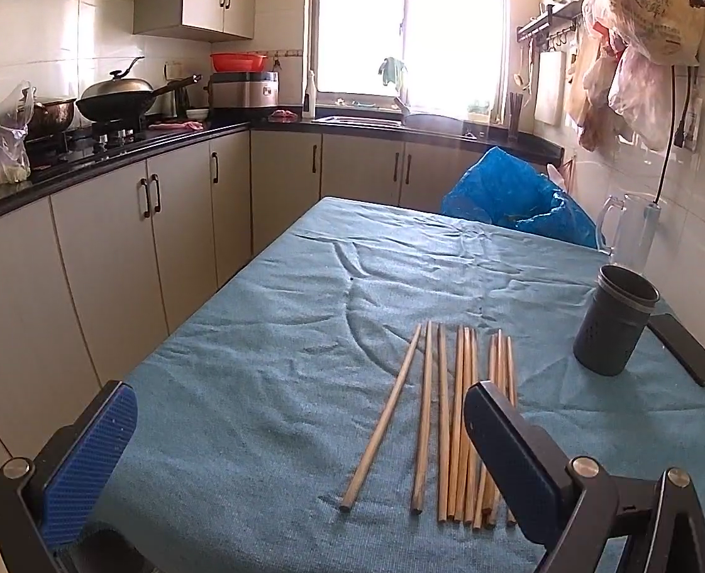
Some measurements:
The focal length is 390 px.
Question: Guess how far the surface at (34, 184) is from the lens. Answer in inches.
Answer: 25.1 in

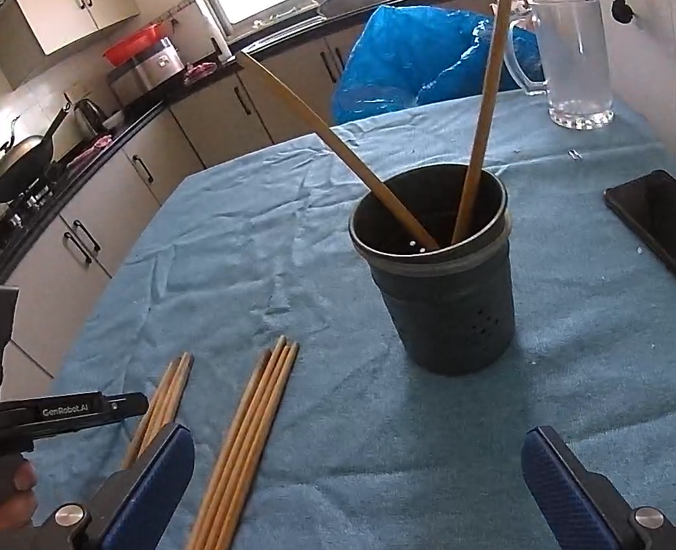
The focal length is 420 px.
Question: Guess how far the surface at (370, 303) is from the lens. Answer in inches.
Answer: 12.3 in

